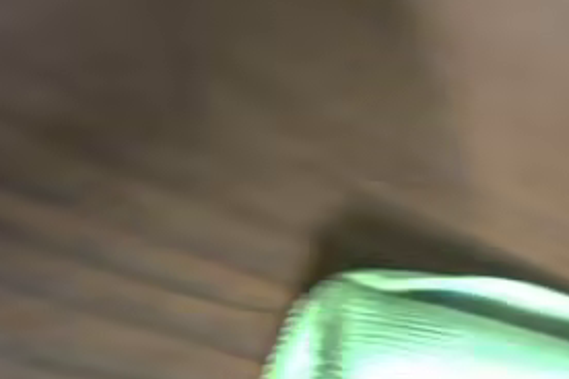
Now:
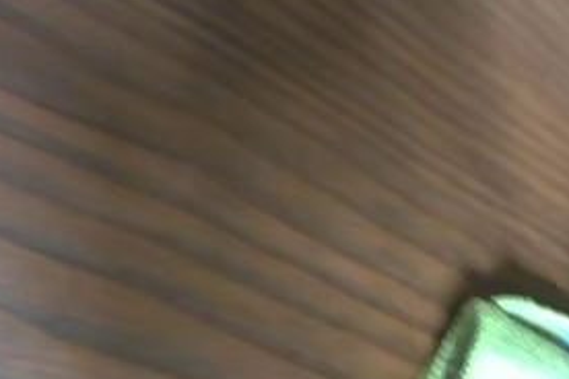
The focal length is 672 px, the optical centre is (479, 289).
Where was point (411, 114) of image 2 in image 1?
[114, 2]
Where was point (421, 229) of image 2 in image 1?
[153, 159]
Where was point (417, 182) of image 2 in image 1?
[138, 95]
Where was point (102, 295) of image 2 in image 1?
out of view
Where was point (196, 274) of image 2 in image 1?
out of view
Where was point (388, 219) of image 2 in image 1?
[97, 146]
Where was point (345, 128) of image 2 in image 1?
[1, 20]
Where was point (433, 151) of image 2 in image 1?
[159, 53]
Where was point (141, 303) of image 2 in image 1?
out of view
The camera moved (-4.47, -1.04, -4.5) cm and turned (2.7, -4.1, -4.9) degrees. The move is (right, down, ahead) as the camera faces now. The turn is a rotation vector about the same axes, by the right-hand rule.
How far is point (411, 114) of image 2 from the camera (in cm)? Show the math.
Match in image 1: (114, 2)
Lens distortion: small
With the camera's turn undone = (114, 2) rotated by (-2.7, 4.1, 4.9) degrees = (203, 21)
Parallax in x = 203 - 411 = -208 px
Pixels from centre = 203 - 479 = -276 px
Depth = (focal length * move right - pixels from centre * move ahead) / parallax = (672 * (-4.47) - (-276) * (-4.5)) / (-208) = (-3003.84 - 1242) / (-208) = -4245.84 / (-208) = 20.4 cm
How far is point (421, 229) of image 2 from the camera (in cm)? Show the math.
Match in image 1: (153, 159)
Lens distortion: small
With the camera's turn undone = (153, 159) rotated by (-2.7, 4.1, 4.9) degrees = (223, 171)
Parallax in x = 223 - 421 = -198 px
Pixels from centre = 223 - 479 = -256 px
Depth = (focal length * move right - pixels from centre * move ahead) / parallax = (672 * (-4.47) - (-256) * (-4.5)) / (-198) = (-3003.84 - 1152) / (-198) = -4155.84 / (-198) = 21.0 cm
